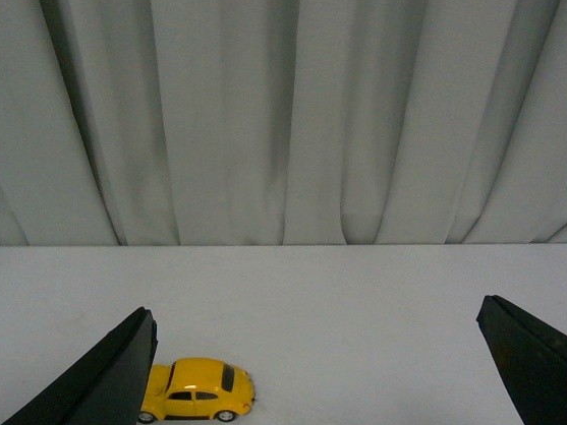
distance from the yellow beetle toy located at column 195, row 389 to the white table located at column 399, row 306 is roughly 0.257 m
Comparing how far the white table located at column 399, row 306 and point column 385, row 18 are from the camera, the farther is the white table located at column 399, row 306.
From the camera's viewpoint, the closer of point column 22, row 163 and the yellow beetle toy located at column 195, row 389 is the yellow beetle toy located at column 195, row 389.
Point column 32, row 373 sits 0.385 m from the camera.
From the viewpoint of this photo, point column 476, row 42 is 0.400 m away.
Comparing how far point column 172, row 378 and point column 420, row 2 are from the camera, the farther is point column 420, row 2.
